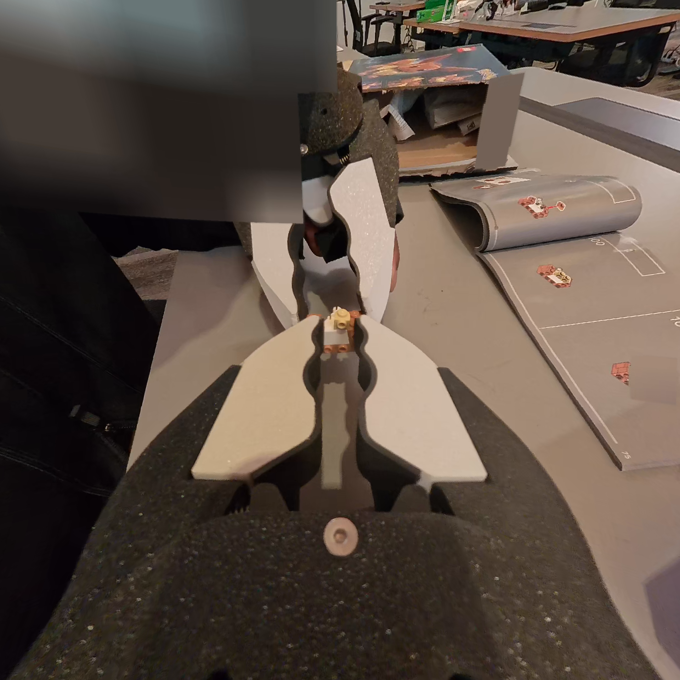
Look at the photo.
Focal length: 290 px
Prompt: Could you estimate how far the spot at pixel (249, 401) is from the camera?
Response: 8.1 centimeters

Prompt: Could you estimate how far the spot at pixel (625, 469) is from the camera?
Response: 14.7 centimeters

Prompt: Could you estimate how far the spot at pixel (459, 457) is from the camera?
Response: 6.8 centimeters

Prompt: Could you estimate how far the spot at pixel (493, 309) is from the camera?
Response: 22.4 centimeters

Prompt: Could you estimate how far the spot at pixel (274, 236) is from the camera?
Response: 15.7 centimeters

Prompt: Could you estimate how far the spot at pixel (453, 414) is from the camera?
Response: 7.9 centimeters

